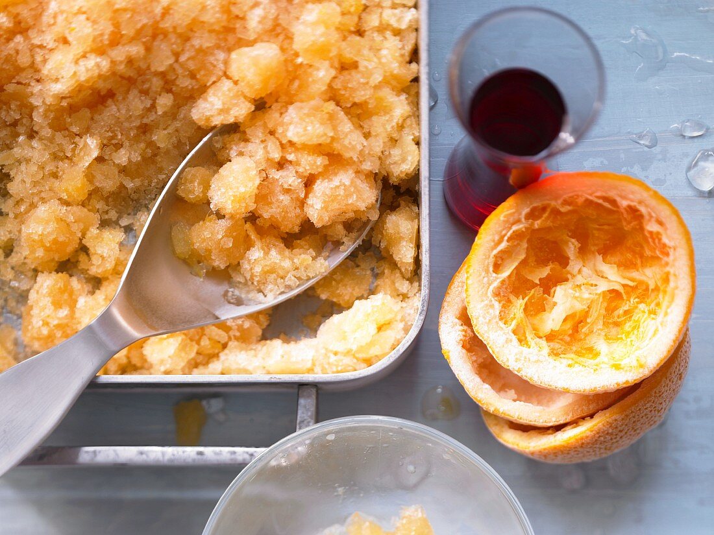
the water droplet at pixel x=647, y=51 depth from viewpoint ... 39 centimeters.
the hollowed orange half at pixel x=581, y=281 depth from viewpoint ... 34 centimeters.
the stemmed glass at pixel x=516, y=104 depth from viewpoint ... 34 centimeters.
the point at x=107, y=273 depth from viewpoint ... 37 centimeters.
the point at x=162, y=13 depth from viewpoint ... 35 centimeters.
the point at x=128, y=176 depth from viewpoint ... 37 centimeters.
